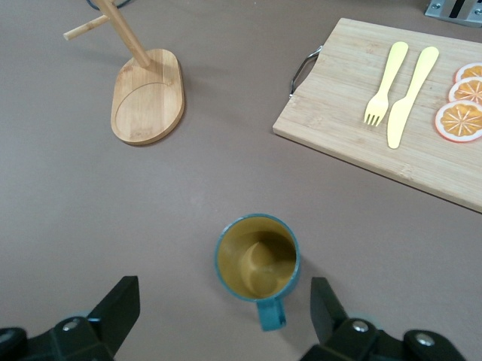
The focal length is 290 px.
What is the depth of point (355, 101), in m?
0.414
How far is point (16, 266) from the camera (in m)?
0.448
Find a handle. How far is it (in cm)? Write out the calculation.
Location: (269, 310)
Edges: (269, 299), (274, 329)
Span in pixels = sqrt((274 - 269)^2 + (329 - 299)^2) = 30 px
Physical span: about 2.6 cm
Distance from the camera = focal length * physical span / span in pixels = 290 * 2.6 / 30 = 25.1 cm
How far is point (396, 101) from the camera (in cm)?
39.5
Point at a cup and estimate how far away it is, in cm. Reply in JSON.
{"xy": [257, 259], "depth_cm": 36.9}
